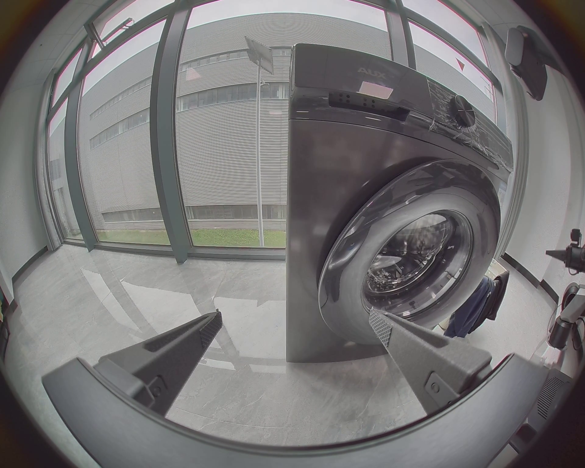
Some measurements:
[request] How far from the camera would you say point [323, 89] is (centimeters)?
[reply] 15.3 cm
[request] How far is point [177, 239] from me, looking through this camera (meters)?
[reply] 0.962 m
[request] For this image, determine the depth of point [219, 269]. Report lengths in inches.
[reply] 39.1 in
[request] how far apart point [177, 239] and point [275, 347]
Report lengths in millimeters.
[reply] 940 mm
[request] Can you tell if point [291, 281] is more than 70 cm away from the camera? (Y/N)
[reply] N
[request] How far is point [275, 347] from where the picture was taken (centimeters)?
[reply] 55.9 cm
